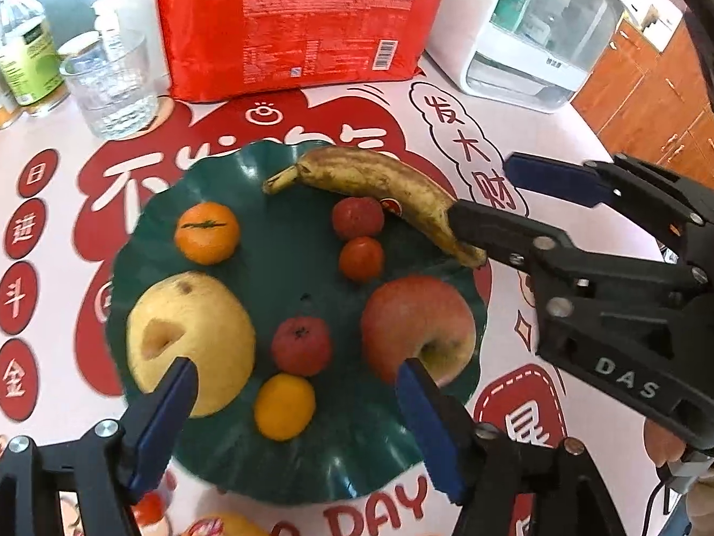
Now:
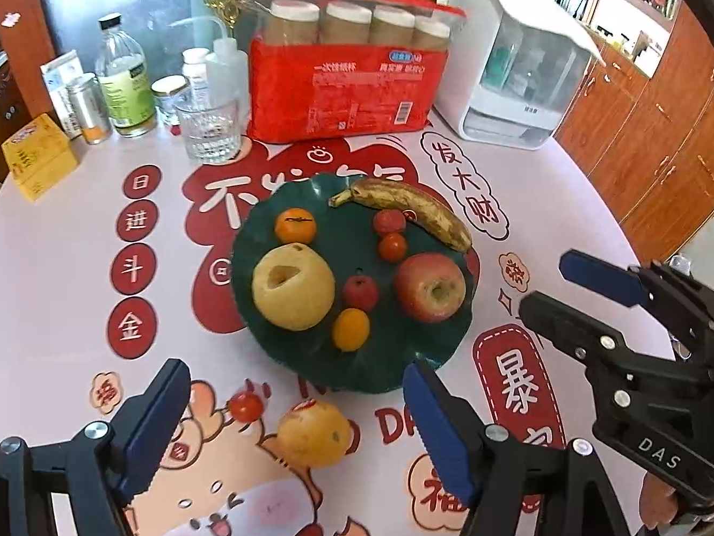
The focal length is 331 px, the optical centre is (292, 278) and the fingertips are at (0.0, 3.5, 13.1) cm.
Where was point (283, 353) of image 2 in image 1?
[180, 447]
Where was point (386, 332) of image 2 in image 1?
[344, 402]
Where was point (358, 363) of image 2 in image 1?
[297, 461]
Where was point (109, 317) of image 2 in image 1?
out of view
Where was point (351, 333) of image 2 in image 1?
[283, 415]
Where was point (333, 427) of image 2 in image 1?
out of view
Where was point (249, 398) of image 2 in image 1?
[144, 500]
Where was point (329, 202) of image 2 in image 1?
[263, 187]
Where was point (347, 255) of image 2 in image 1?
[289, 273]
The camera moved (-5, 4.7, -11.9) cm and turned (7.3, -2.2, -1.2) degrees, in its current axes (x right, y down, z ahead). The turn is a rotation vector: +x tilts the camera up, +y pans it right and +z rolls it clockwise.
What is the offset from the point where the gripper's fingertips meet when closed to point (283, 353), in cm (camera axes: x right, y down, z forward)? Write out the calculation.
Same point in image 1: (180, 447)
Lens distortion: too large to triangulate
Depth by eye ≈ 26.6 cm
Right of the camera ≈ -0.8 cm
Down from the camera ≈ 6.2 cm
From the fingertips = (right, down, depth) - fingertips = (-0.8, 6.2, 26.6) - (0.0, 3.5, 13.1) = (-0.8, 2.7, 13.5) cm
Between the fingers? no
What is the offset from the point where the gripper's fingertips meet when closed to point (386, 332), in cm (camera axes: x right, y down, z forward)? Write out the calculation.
Same point in image 1: (344, 402)
Lens distortion: small
With the camera's turn undone = (344, 402) rotated by (-7.3, 2.2, 1.2) degrees = (357, 455)
Shift in y = 455 - 332 = 123 px
Pixels from centre = 455 - 278 = 177 px
Depth = (focal length * move down - pixels from centre * move ahead) / shift = (331 * 4.7 - 177 * (-11.9)) / 123 = (1555.7 - (-2106.3)) / 123 = 3662 / 123 = 29.8 cm
Right of the camera ≈ 8.7 cm
Down from the camera ≈ 5.0 cm
From the fingertips = (right, down, depth) - fingertips = (8.7, 5.0, 29.8) - (0.0, 3.5, 13.1) = (8.7, 1.5, 16.7) cm
Between the fingers? no
